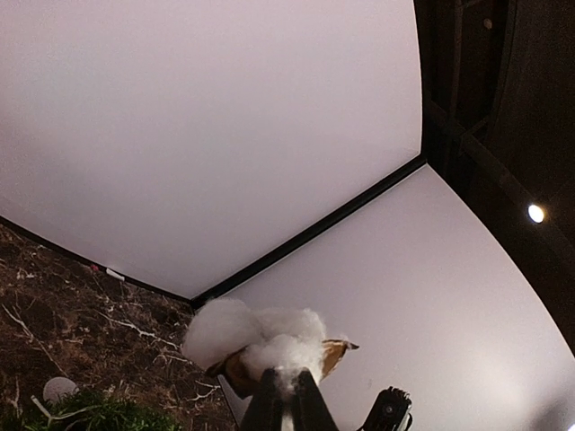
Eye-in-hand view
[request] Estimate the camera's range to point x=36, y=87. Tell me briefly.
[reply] Somewhere near 34.2 centimetres.
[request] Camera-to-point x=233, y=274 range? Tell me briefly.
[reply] It's roughly 102.4 centimetres from the lens.
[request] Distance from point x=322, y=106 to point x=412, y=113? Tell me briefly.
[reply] Around 32.9 centimetres, point to point.
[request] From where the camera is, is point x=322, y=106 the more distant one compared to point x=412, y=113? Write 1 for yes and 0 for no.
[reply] 0
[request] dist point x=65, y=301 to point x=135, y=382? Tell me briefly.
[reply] They're about 22.6 centimetres apart.
